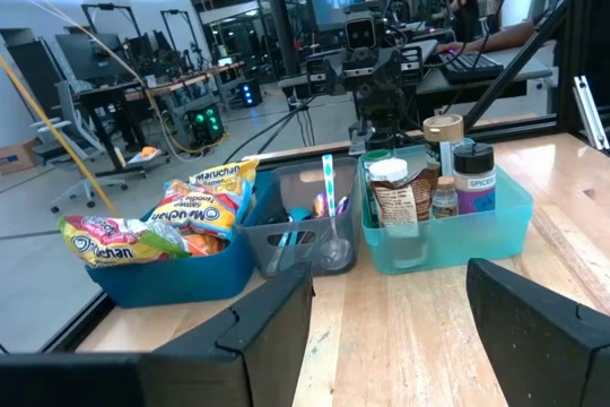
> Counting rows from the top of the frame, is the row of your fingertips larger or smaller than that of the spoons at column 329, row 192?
The row number is larger for the fingertips.
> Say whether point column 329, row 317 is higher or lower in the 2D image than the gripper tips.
Point column 329, row 317 is lower in the 2D image.
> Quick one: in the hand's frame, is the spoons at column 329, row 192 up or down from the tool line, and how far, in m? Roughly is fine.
The up/down move of the end effector in its own frame that lines it up with the spoons at column 329, row 192 is 0.10 m down.
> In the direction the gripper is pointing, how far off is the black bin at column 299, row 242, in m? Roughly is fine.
0.30 m.
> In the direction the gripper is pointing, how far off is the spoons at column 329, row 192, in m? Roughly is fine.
0.39 m.
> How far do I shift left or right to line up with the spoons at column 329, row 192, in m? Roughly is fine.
0.04 m to the left, more or less.
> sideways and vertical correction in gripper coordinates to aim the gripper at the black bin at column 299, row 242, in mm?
Shift 74 mm to the left and 131 mm down.
